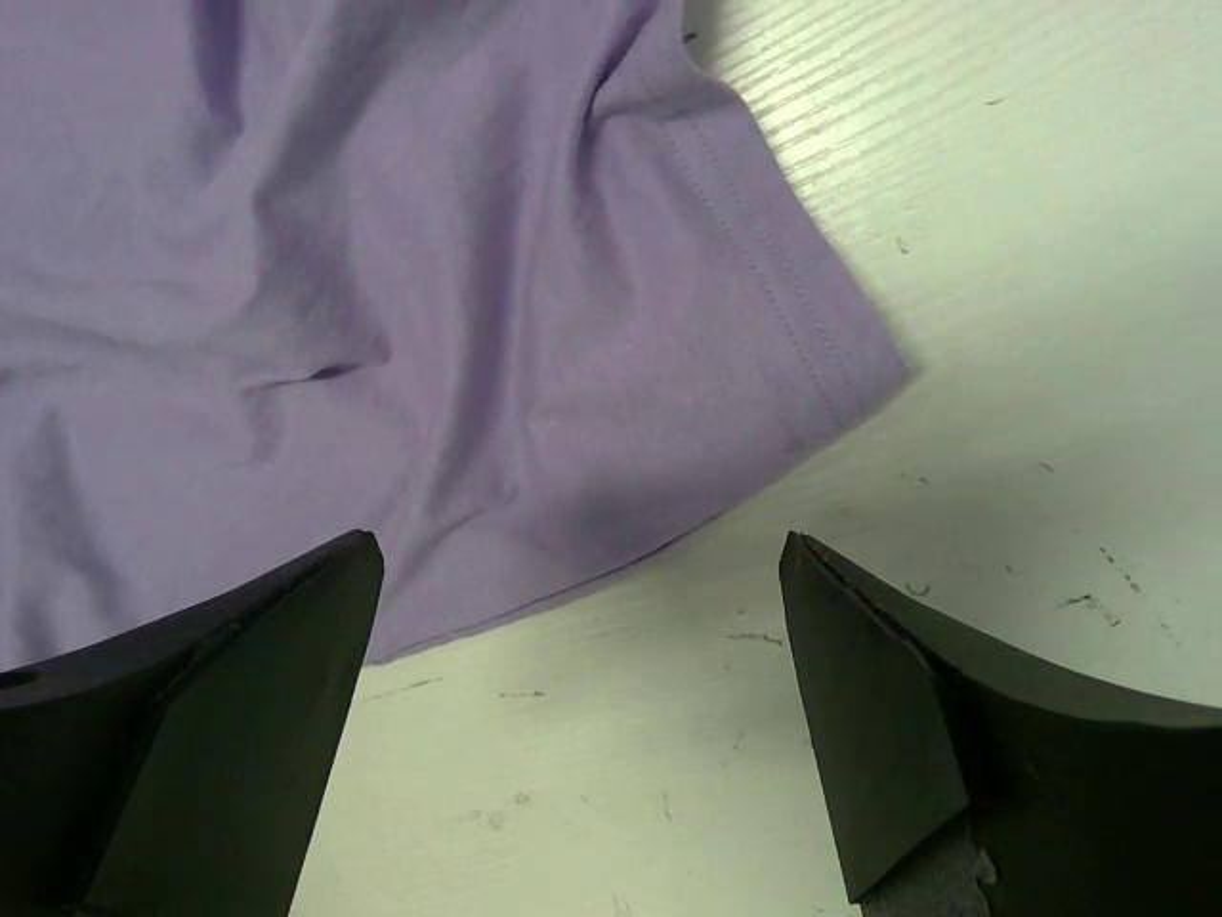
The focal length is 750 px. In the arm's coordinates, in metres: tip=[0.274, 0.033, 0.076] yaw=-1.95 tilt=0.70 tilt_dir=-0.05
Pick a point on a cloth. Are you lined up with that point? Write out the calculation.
Cloth: at (461, 277)
Spot straight below the gripper: (650, 476)
Offset right in the image: about -0.054 m
Offset up in the image: about 0.054 m
Image right, in the arm's axes = (cos(yaw), sin(yaw)) = (cos(-1.95), sin(-1.95)) = (-0.370, -0.929)
Image up, in the arm's axes = (-sin(yaw), cos(yaw)) = (0.929, -0.370)
Move = offset right * image right + offset up * image up = -0.054 * (-0.370, -0.929) + 0.054 * (0.929, -0.370) = (0.070, 0.030) m
Target = tip + move = (0.274, 0.033) + (0.070, 0.030) = (0.344, 0.063) m
Length of the move = sqrt(0.070^2 + 0.030^2) = 0.076 m
Lined up (within 0.02 m)? 0.076 >= 0.02, so no
